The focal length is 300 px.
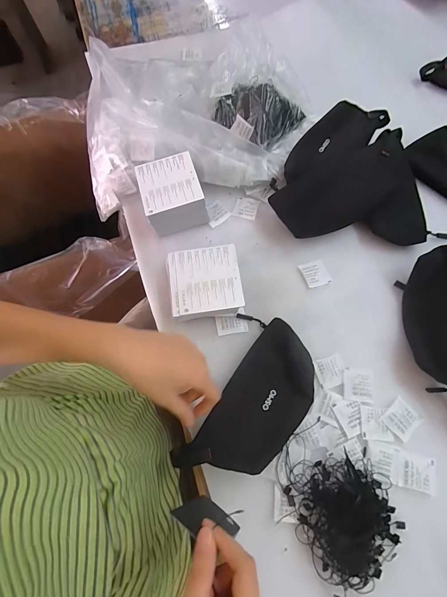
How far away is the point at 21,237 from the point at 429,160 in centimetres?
134.7

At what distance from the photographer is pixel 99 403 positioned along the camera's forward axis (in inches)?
14.23

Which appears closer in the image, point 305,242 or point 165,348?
point 165,348

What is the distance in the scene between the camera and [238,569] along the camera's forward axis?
0.221m

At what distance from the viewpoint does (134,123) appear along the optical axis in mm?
477

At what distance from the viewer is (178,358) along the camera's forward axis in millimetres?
308

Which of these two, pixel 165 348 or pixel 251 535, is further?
pixel 251 535

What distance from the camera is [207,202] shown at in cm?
51.7

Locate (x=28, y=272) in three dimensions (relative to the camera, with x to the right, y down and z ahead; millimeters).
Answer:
(-442, -58, 686)

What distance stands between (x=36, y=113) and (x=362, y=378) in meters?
1.079

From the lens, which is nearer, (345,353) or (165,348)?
(165,348)

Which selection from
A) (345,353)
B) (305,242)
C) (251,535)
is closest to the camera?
(251,535)

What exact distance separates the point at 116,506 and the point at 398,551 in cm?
30.9

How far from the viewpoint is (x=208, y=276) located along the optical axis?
43.2 cm

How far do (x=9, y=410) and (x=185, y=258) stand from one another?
0.902 feet

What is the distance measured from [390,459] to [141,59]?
81.1cm

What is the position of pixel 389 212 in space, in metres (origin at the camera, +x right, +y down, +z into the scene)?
(0.252, -0.130, 0.462)

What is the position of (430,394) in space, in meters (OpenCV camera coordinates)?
(0.268, 0.124, 0.392)

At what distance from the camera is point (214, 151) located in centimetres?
48.4

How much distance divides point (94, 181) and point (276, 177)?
0.320 metres

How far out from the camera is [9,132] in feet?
2.918

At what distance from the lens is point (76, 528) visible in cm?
25.6

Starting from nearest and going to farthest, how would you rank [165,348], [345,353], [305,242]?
1. [165,348]
2. [345,353]
3. [305,242]
